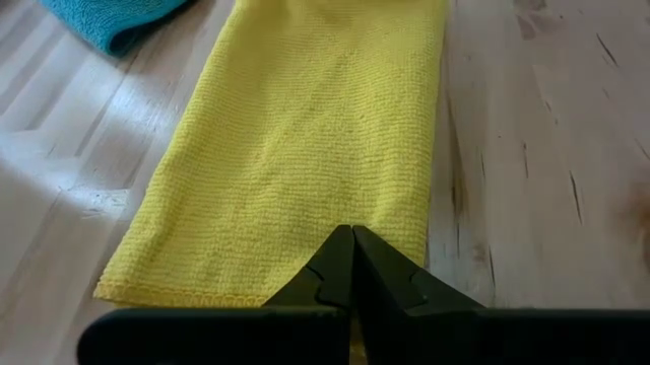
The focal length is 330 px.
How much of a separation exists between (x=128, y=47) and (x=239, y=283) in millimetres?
167

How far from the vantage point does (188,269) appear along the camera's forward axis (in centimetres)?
11.0

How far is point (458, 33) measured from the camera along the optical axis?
0.442 ft

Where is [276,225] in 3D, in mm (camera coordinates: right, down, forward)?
(-17, 14, 111)

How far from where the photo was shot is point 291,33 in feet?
0.508

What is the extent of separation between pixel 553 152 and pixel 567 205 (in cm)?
1.8

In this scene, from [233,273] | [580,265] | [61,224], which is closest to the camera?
[580,265]

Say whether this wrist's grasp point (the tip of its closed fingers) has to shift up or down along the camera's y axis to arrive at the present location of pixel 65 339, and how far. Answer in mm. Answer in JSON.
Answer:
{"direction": "down", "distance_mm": 34}

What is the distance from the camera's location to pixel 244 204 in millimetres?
117

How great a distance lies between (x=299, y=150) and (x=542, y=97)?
87mm

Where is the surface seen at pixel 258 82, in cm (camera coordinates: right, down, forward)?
(-3.0, -4.5, 14.5)

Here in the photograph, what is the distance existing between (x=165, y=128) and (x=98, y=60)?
0.289ft

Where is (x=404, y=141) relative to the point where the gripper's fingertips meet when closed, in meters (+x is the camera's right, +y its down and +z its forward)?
(0.016, -0.034, 0.003)

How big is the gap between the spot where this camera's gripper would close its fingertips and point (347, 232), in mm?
14

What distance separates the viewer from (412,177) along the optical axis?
0.106 meters

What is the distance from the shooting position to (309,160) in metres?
0.121

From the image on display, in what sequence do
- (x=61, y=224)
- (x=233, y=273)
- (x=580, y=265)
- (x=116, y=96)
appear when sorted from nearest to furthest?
(x=580, y=265)
(x=233, y=273)
(x=61, y=224)
(x=116, y=96)

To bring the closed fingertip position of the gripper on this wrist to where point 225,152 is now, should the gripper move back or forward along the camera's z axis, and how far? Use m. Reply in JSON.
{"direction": "forward", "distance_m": 0.020}

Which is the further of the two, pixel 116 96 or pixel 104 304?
pixel 116 96

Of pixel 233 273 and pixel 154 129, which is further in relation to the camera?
pixel 154 129

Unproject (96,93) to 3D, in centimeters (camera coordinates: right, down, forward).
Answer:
(-12.4, -5.0, 17.6)

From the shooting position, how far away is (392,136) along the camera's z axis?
11.5 cm

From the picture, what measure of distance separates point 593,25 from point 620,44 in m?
0.012

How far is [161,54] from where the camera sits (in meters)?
0.179

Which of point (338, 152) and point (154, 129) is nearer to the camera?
point (338, 152)

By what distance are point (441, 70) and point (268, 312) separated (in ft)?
0.400

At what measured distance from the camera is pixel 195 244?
0.113 metres
